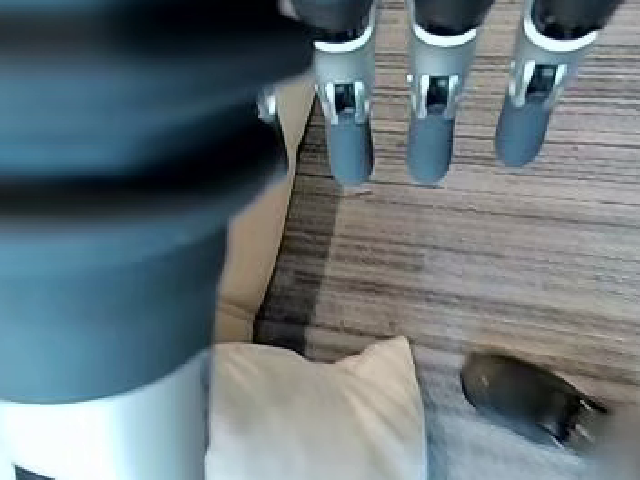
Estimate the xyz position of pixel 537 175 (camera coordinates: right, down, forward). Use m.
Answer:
(0.230, -0.067, 0.617)

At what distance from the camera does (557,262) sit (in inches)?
23.09

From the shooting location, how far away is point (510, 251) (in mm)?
603

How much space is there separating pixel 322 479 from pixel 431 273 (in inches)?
12.21

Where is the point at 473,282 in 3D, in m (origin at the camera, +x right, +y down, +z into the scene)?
(0.163, 0.046, 0.604)

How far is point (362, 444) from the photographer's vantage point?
17.01 inches

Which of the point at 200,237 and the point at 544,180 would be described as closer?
the point at 200,237

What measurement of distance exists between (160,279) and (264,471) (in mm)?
288

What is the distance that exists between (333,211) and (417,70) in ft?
1.71

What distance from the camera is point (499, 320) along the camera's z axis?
1.925ft

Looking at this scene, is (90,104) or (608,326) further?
(608,326)

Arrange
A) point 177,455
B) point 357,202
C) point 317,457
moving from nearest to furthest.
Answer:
point 177,455 → point 317,457 → point 357,202

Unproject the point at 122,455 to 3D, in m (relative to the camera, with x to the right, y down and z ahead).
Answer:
(-0.022, 0.024, 0.063)

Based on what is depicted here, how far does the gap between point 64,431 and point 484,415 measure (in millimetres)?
548

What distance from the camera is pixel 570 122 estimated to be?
0.62 metres

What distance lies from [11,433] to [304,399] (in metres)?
0.33

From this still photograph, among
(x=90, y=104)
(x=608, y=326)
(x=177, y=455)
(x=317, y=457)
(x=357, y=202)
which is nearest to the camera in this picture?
(x=90, y=104)

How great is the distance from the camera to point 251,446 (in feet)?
1.02

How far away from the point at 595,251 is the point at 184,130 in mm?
600

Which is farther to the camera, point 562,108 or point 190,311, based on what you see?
point 562,108

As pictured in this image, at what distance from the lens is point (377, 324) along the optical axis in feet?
2.04

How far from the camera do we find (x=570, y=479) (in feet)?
1.74

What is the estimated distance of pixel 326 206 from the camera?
677 mm
